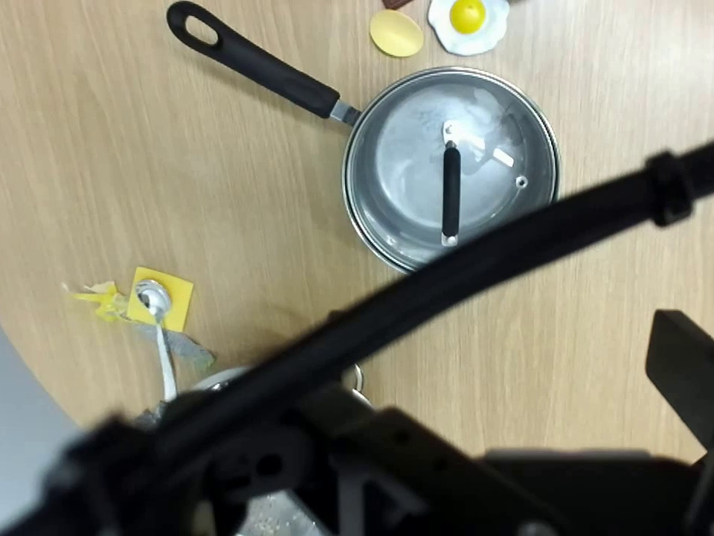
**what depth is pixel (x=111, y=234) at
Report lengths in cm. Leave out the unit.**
59.3

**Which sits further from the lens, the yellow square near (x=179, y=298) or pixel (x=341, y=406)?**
yellow square near (x=179, y=298)

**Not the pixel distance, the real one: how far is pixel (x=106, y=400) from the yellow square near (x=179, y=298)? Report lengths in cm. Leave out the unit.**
17.8

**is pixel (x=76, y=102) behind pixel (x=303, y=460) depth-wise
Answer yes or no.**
yes

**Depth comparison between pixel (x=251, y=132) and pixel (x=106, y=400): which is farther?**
pixel (x=106, y=400)

